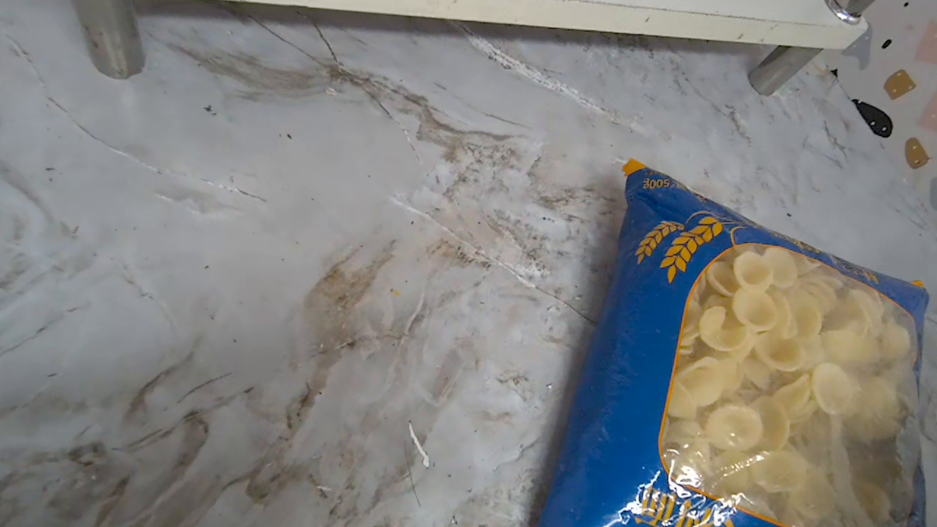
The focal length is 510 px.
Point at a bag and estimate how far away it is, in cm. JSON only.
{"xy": [739, 471], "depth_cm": 21.9}
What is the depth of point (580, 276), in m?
0.28
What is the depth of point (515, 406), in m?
0.24
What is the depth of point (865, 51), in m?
0.49
